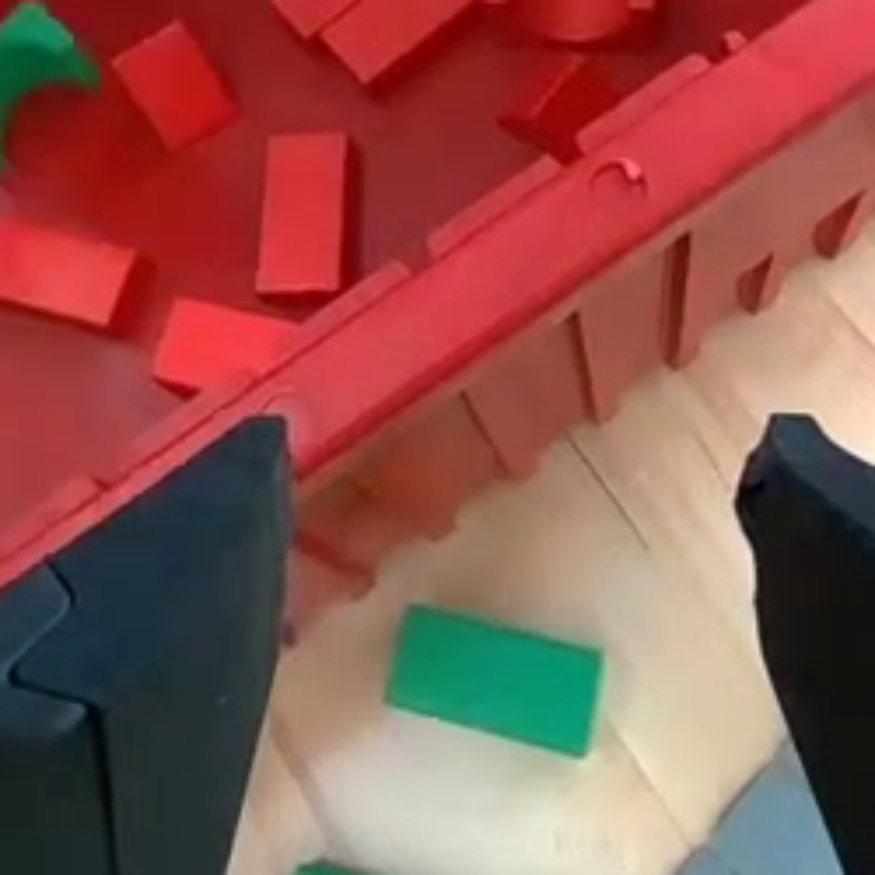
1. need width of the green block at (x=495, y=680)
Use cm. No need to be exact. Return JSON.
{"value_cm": 3}
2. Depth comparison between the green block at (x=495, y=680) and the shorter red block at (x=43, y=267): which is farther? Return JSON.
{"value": "shorter red block"}
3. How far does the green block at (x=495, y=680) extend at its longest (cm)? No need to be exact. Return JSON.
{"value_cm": 6}
